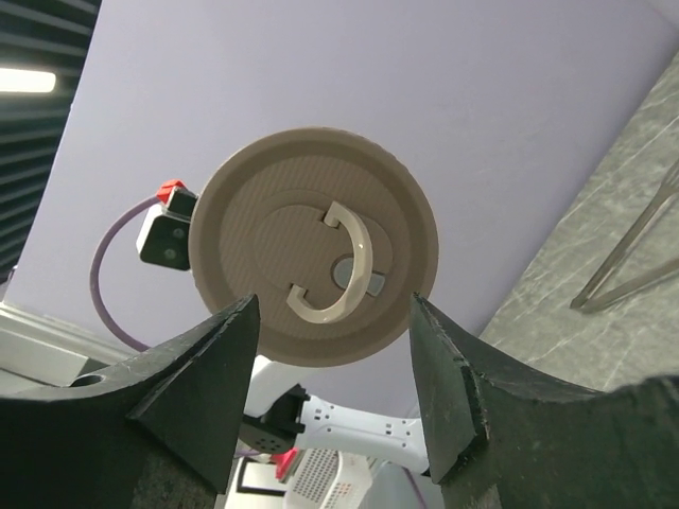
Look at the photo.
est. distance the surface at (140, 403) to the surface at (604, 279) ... 0.705m
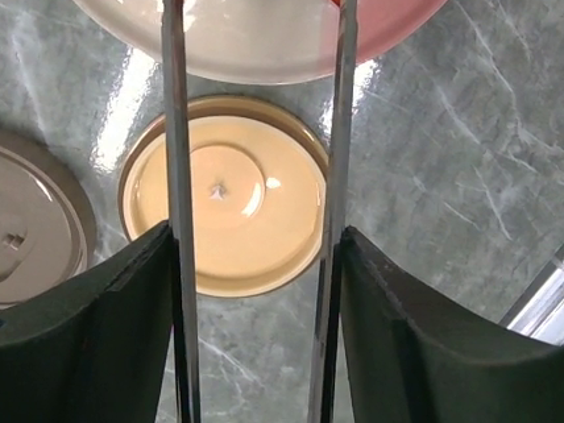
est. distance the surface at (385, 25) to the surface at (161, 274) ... 0.162m
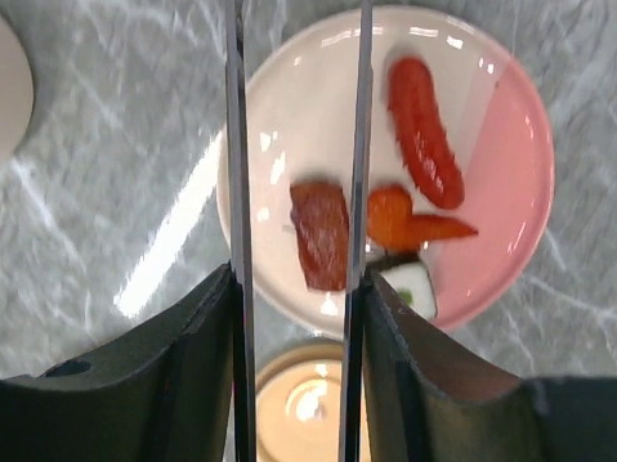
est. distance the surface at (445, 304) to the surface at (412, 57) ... 0.160m
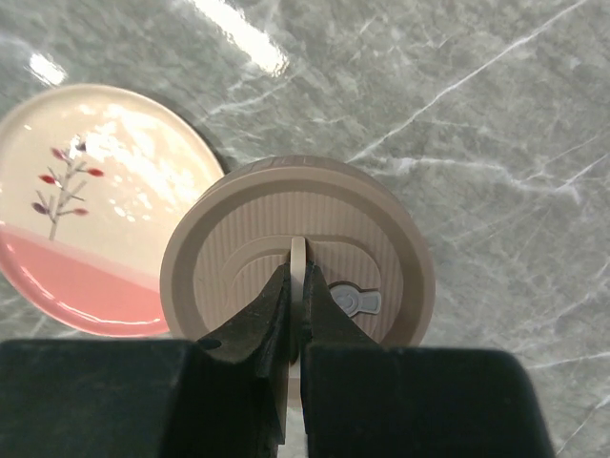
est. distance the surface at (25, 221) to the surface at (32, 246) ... 0.022m
